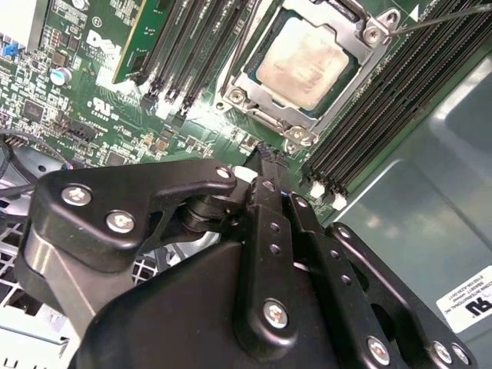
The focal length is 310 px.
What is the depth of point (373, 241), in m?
0.195
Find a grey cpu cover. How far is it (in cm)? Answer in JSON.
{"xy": [250, 81], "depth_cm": 17.9}
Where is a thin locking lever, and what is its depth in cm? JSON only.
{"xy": [441, 19], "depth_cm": 16.1}
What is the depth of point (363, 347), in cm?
6.4
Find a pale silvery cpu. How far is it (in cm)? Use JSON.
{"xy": [306, 62], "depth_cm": 17.3}
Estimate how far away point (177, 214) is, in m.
0.108
